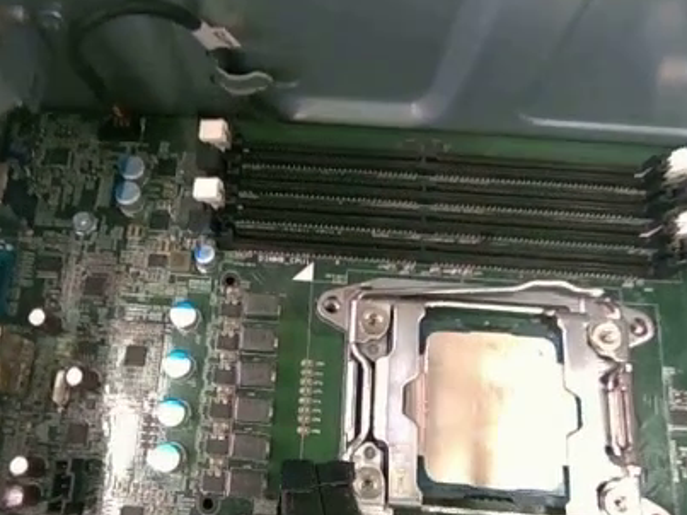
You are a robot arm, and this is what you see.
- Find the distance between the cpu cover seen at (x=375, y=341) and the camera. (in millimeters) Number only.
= 206
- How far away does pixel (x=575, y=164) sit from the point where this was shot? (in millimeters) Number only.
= 229
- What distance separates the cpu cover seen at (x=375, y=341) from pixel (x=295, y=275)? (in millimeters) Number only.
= 32
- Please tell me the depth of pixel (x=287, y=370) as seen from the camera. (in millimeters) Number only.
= 205
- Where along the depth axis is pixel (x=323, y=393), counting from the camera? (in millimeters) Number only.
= 204
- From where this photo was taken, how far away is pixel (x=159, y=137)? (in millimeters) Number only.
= 224
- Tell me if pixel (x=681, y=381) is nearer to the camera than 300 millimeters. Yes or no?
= yes
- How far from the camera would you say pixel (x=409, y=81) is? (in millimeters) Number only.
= 212
